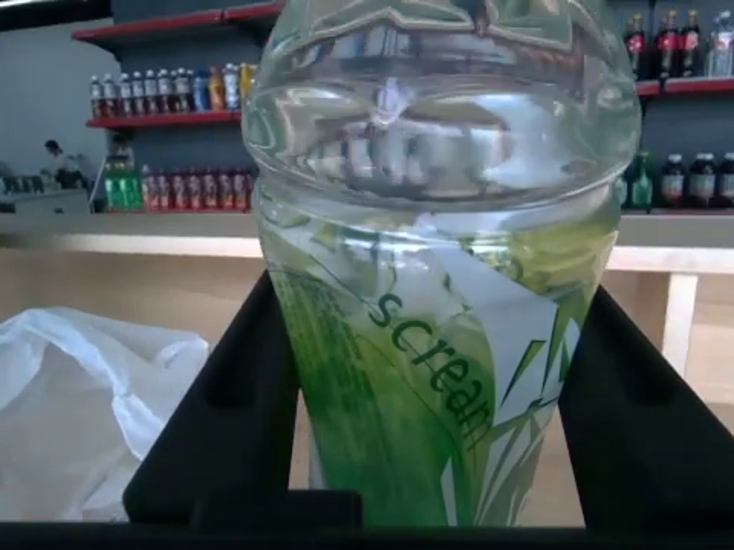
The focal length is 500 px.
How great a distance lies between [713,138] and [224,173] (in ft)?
6.691

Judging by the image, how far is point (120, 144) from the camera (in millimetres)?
2498

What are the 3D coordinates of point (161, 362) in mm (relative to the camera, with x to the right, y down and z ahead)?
(-130, 56, 321)

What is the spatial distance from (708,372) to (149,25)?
8.107 feet

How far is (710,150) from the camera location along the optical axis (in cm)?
188.0

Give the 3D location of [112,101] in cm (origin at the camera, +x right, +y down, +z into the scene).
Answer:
(-110.4, -75.6, 220.5)

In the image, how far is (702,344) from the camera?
416mm

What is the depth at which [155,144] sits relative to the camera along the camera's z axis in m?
2.512

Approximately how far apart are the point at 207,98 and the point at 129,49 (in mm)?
579

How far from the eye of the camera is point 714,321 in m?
0.405

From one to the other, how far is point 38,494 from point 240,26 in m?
2.191

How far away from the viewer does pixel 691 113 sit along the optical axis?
6.116 ft

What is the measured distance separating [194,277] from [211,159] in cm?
201.8

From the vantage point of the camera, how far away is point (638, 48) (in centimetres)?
171.4

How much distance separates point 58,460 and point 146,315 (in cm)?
31.7

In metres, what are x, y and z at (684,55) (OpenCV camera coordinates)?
(1.111, -0.770, 1.689)

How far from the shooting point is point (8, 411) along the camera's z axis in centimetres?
35.9

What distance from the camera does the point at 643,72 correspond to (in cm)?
174.5
